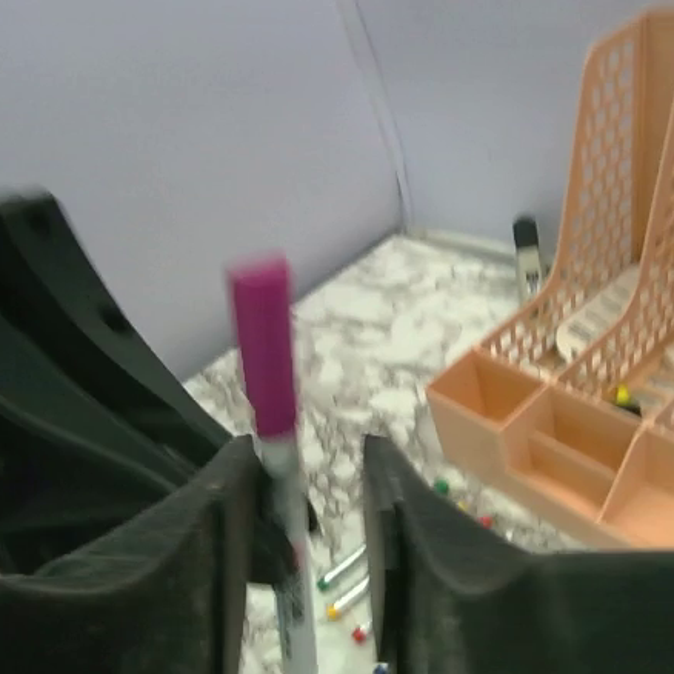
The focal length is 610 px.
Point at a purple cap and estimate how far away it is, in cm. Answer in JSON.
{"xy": [259, 285], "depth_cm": 11.8}
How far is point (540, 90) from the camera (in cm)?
63.0
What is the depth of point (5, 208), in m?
0.157
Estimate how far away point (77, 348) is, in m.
0.160
